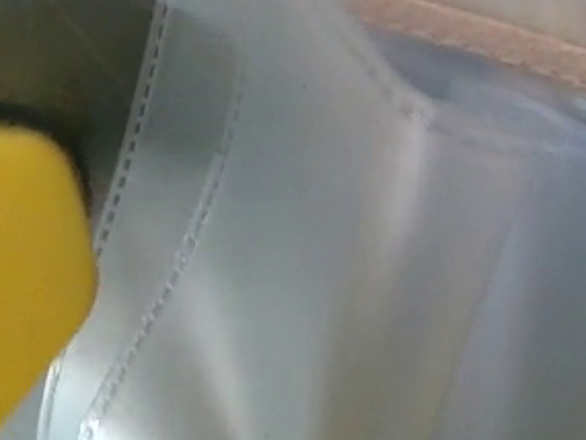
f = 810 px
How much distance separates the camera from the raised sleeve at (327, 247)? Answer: 8.7 cm
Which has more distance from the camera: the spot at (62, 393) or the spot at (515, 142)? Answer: The spot at (62, 393)
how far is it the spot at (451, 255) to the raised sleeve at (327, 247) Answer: 1.4 cm
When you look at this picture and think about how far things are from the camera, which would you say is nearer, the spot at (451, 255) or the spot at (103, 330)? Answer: The spot at (451, 255)
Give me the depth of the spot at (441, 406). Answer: 8.3 cm
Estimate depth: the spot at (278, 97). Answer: 8.9 cm
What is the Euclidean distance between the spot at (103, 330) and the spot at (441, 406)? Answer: 4.5 cm
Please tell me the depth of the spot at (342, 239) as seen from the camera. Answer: 8.6 cm
